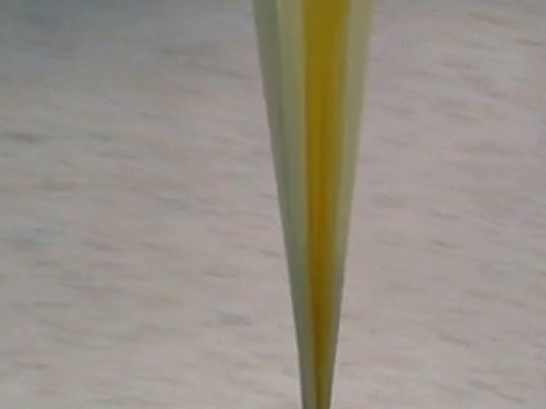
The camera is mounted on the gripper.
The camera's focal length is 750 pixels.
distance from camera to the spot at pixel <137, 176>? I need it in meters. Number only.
0.251

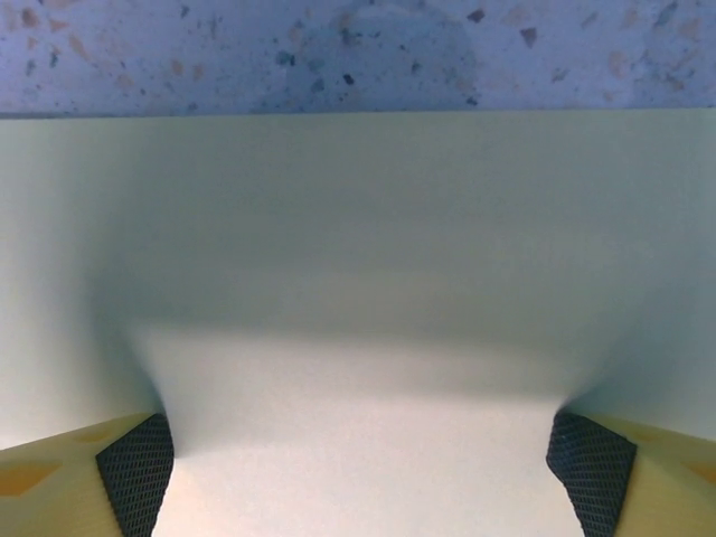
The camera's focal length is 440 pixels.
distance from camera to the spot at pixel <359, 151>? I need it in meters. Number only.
0.073

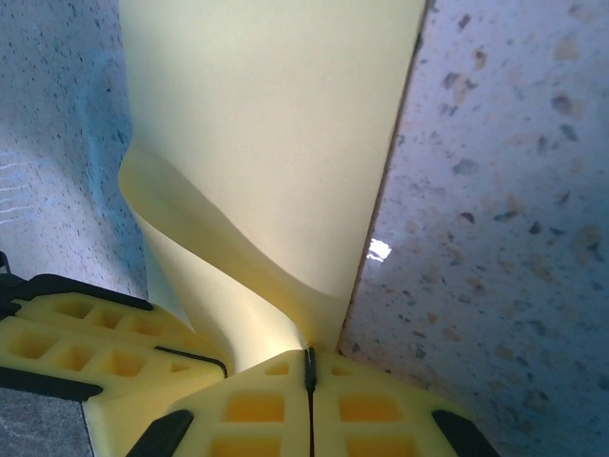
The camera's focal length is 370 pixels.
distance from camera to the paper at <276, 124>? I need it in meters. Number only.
0.082

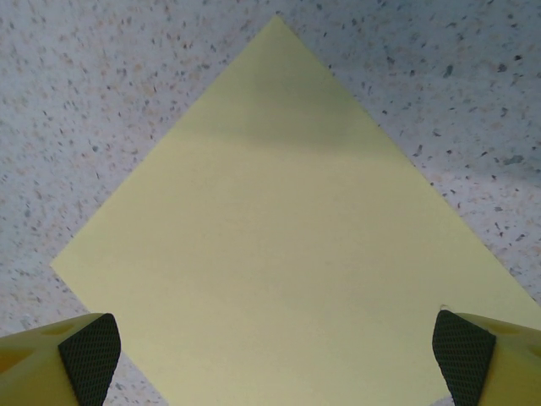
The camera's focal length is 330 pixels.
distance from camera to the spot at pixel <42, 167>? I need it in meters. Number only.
0.188

